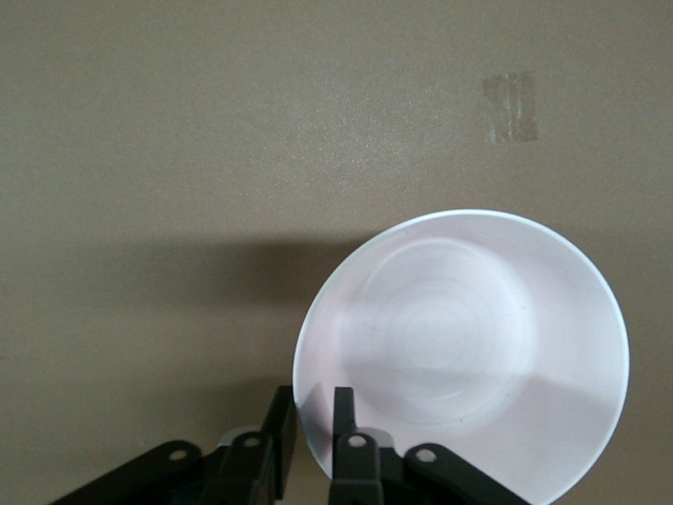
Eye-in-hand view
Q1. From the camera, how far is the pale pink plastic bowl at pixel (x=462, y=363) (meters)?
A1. 0.176 m.

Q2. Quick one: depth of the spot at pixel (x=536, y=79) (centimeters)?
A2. 17.2 cm.

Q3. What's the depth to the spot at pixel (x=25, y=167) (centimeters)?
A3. 17.2 cm.

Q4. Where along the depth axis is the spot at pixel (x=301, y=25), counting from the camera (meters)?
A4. 0.167 m.

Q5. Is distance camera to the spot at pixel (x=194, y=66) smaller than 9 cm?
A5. Nope.

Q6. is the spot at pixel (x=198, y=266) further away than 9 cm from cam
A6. Yep.

